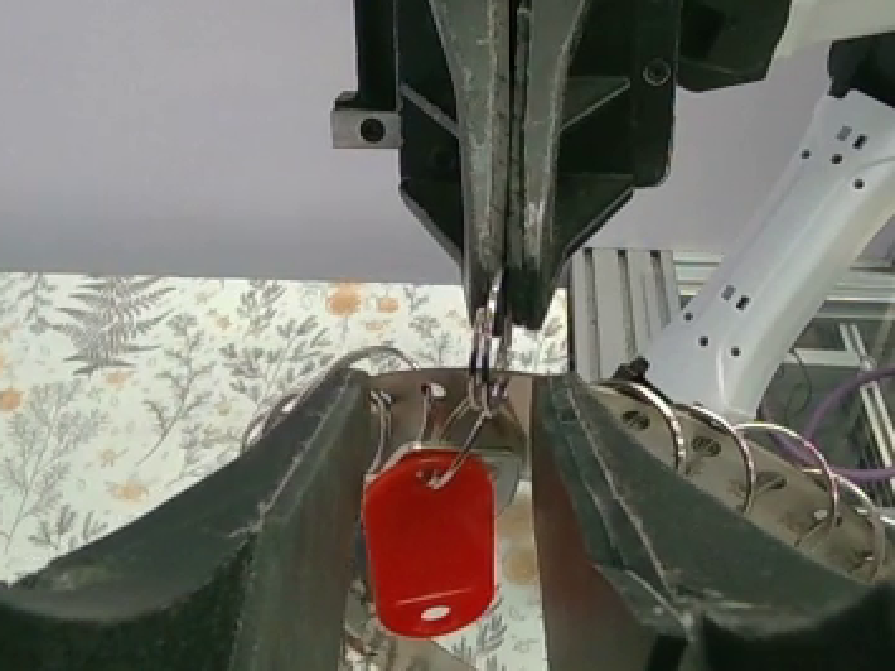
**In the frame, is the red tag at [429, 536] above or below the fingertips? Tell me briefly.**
The red tag at [429, 536] appears below the fingertips in the frame.

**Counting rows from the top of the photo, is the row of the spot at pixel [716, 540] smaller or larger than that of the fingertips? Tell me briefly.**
The row number is larger for the spot at pixel [716, 540].

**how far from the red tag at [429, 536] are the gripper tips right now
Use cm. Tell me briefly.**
About 2.3 centimeters.

